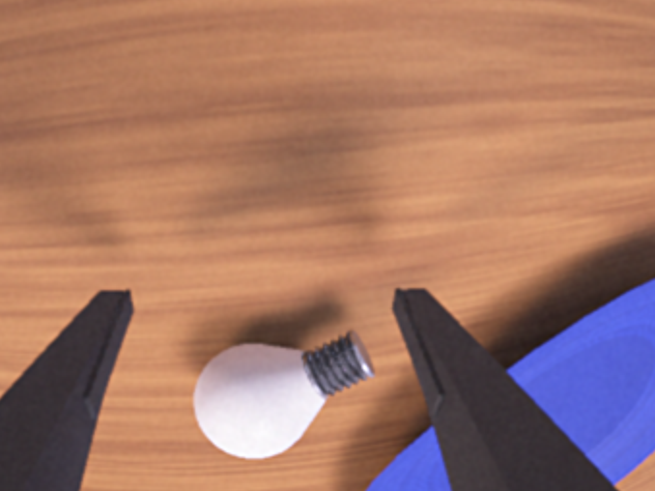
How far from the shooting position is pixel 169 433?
17.7cm

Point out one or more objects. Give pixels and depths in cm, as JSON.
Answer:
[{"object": "plate", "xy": [584, 395], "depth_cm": 21.6}, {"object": "bulb", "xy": [273, 391], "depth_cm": 12.8}]

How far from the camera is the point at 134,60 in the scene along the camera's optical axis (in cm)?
10.0

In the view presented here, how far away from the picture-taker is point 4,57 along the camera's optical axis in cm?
9.1

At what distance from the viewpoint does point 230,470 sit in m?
0.198

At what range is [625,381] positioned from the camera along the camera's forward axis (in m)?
0.223

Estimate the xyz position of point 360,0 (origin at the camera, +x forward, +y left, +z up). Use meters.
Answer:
(0.102, -0.009, 0.060)

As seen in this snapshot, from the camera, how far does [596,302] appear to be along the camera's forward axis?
0.182 m

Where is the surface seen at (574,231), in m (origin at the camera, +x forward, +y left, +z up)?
(0.156, -0.093, 0.002)

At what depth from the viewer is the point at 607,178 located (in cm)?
14.7

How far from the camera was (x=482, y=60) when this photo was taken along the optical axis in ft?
0.381
